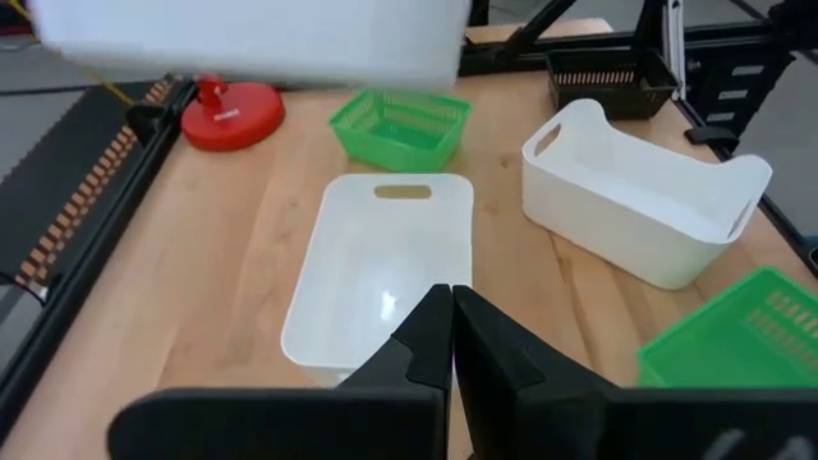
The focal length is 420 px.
The z-distance from the camera to the white basket at 623,212 is 14.1 inches.
The lateral correction needed for the white basket at 623,212 is to the right.
